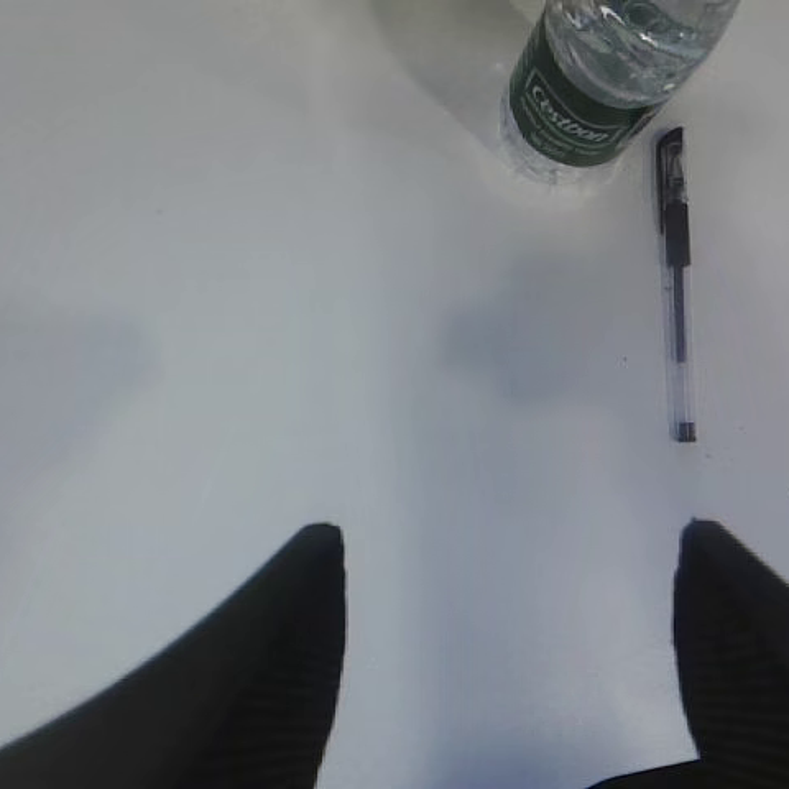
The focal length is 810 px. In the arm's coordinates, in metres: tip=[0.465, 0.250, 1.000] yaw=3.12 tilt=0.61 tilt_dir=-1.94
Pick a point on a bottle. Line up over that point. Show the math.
Bottle: pixel (612, 74)
Spot straight below the gripper: (377, 546)
Gap right in the picture ≈ 0.068 m
Gap up in the picture ≈ 0.167 m
Picture right, in the arm's axes = (cos(yaw), sin(yaw)) = (cos(3.12), sin(3.12)) = (-1.000, 0.022)
Picture up, in the arm's axes = (-sin(yaw), cos(yaw)) = (-0.022, -1.000)
Move = gap right * picture right + gap up * picture up = 0.068 * (-1.000, 0.022) + 0.167 * (-0.022, -1.000) = (-0.072, -0.166) m
Target = tip + move = (0.465, 0.250) + (-0.072, -0.166) = (0.393, 0.084) m
Distance to move = sqrt((-0.072)^2 + (-0.166)^2) = 0.181 m
Lined up already (within 0.02 m)? 0.181 >= 0.02, so no
